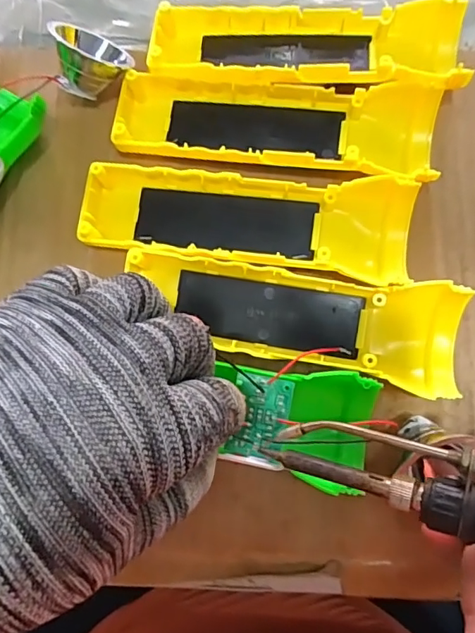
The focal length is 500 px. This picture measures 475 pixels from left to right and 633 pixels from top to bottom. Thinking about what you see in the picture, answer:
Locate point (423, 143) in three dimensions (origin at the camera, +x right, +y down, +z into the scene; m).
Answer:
(0.098, -0.091, 0.264)

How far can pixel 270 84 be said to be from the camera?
257 mm

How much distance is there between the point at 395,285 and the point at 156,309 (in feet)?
0.37

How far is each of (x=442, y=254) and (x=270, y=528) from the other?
163 millimetres

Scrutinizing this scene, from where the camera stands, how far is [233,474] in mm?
244

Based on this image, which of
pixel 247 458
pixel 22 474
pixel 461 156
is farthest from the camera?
pixel 461 156

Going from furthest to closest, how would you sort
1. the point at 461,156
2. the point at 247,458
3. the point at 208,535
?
1. the point at 461,156
2. the point at 208,535
3. the point at 247,458

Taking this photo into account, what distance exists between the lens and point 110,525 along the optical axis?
0.441ft

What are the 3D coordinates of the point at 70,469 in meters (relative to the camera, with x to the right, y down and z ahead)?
(-0.042, 0.039, 0.127)

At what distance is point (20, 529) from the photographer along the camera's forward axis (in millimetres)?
126

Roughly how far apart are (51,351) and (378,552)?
18.4 centimetres

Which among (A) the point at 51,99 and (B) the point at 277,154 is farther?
(A) the point at 51,99

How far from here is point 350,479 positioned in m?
0.20

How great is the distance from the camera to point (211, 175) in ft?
0.82

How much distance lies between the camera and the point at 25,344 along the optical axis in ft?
0.47

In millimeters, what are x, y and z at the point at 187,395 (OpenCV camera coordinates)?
(-16, 25, 158)

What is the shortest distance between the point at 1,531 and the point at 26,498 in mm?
10

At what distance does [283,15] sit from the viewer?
0.27 metres

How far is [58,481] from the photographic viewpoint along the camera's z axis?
12.6 cm

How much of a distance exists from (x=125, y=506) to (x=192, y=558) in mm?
123

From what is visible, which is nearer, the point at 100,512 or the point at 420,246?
the point at 100,512

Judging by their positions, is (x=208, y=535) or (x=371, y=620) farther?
(x=371, y=620)

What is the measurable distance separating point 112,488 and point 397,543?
0.538ft
